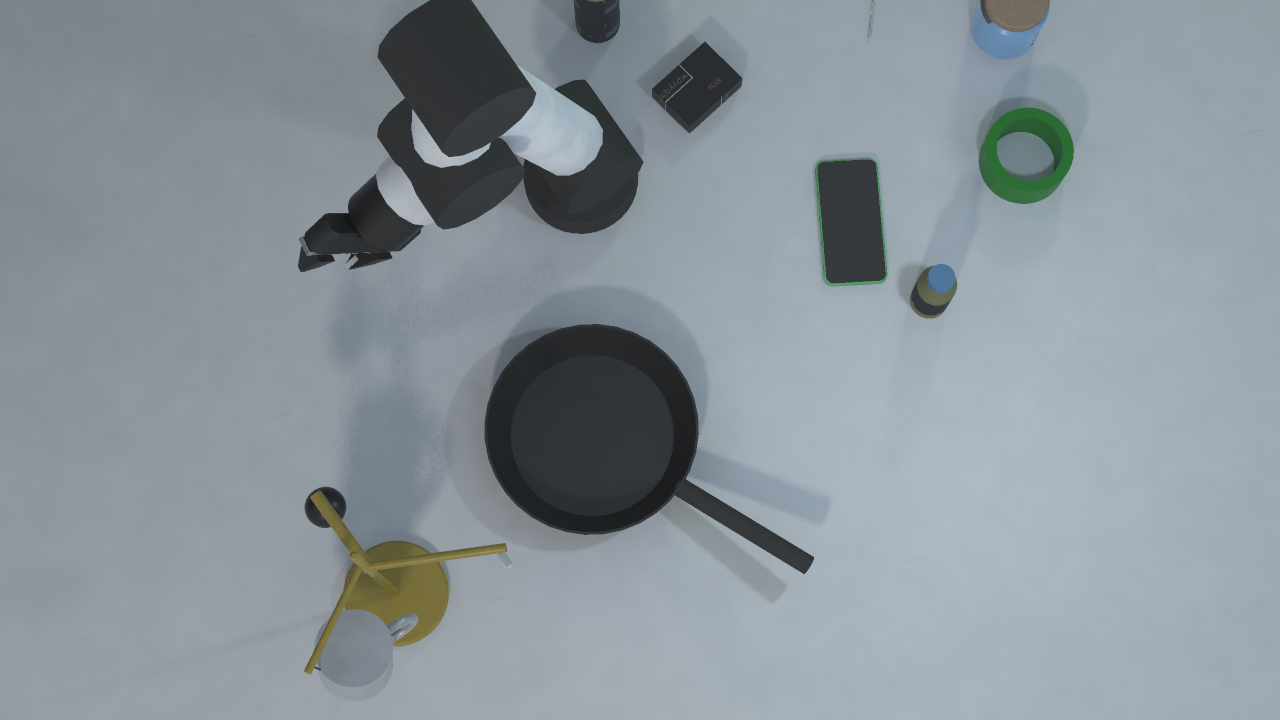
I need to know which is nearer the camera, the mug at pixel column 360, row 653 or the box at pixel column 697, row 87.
The mug.
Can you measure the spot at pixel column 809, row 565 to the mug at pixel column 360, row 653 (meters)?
Around 0.51 m.
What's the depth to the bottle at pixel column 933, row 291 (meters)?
Around 2.23 m.
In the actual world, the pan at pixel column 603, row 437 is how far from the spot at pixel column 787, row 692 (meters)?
Around 0.35 m.
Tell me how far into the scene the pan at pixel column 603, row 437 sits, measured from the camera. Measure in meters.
Around 2.28 m.
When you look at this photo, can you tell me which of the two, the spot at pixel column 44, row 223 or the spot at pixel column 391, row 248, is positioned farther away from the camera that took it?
The spot at pixel column 44, row 223.
